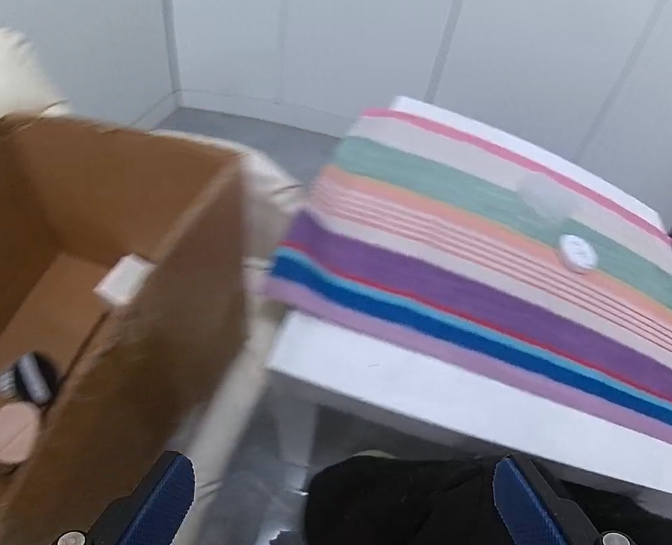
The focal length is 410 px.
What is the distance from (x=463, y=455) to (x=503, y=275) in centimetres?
20.7

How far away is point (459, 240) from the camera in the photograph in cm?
46.5

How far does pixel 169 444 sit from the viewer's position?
263 mm

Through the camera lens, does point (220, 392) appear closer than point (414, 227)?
Yes

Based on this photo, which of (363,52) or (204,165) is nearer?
(204,165)

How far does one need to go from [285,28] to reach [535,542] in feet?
4.256

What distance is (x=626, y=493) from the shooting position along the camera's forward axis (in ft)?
1.037

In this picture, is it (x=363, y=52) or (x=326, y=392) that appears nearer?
(x=326, y=392)

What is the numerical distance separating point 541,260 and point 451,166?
184 millimetres

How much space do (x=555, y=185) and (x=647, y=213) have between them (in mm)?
233

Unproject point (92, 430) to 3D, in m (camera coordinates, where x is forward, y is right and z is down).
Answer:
(0.162, -0.120, 0.072)

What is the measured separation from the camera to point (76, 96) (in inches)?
35.67

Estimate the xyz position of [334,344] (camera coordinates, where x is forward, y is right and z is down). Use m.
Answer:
(0.366, -0.002, 0.065)

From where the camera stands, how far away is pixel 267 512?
2.105 feet

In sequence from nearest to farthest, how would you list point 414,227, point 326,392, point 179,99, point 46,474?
point 46,474 → point 326,392 → point 414,227 → point 179,99

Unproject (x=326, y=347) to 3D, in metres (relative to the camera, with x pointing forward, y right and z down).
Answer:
(0.363, -0.008, 0.067)

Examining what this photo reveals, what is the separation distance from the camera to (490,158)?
585 mm

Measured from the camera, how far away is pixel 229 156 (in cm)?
25.9

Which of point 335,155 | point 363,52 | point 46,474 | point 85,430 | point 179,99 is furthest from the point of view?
point 179,99

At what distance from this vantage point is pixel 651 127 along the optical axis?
0.844 metres

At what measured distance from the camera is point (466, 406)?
34.2cm

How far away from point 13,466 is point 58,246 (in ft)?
0.908

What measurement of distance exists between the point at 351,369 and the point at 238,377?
4.77 inches
